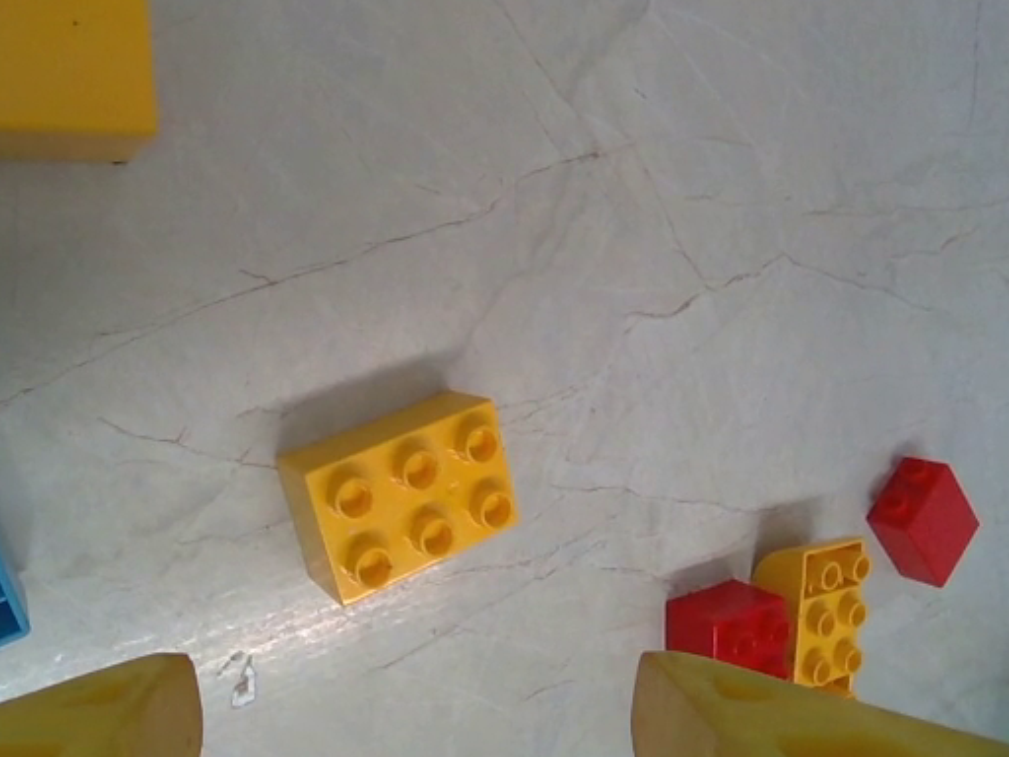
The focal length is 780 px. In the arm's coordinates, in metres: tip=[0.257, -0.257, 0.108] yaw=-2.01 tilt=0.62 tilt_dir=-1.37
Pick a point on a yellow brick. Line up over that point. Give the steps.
Yellow brick: at (401, 495)
Going straight down, the gripper lands at: (209, 530)
Error right in the picture: about 0.037 m
Error up in the picture: about 0.008 m
Picture right, in the arm's axes = (cos(yaw), sin(yaw)) = (cos(-2.01), sin(-2.01)) = (-0.425, -0.905)
Picture up, in the arm's axes = (-sin(yaw), cos(yaw)) = (0.905, -0.425)
Move = error right * picture right + error up * picture up = 0.037 * (-0.425, -0.905) + 0.008 * (0.905, -0.425) = (-0.008, -0.037) m
New position = tip + move = (0.257, -0.257) + (-0.008, -0.037) = (0.249, -0.294) m
Length of the move = sqrt((-0.008)^2 + (-0.037)^2) = 0.038 m
Lined up already (within 0.02 m)? 0.038 >= 0.02, so no
